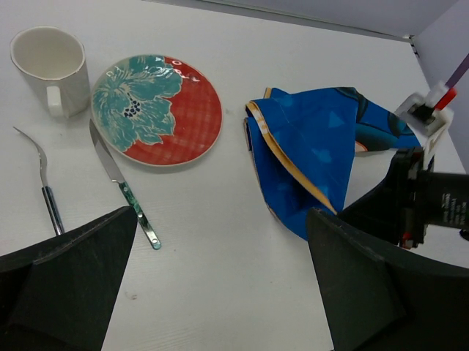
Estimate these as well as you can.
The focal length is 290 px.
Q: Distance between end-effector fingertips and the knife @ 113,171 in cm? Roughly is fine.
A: 34 centimetres
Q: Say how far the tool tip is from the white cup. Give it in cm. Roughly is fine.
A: 39 centimetres
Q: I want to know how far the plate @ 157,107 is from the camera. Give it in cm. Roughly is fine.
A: 49 centimetres
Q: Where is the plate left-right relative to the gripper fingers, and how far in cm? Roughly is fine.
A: 12 centimetres left
